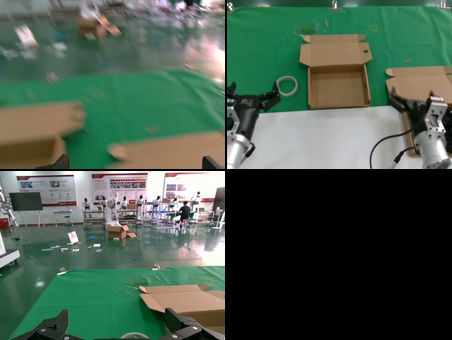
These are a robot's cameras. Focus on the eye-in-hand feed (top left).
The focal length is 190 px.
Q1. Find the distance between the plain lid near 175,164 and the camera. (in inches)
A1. 14.1 inches.

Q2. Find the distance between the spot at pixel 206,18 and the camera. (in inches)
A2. 222.7 inches.

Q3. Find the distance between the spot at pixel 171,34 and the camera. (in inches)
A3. 190.9 inches.

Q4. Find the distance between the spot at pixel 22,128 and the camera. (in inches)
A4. 18.3 inches.

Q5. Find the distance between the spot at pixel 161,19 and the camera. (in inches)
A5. 234.8 inches.

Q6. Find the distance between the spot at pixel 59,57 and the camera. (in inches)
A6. 142.7 inches.

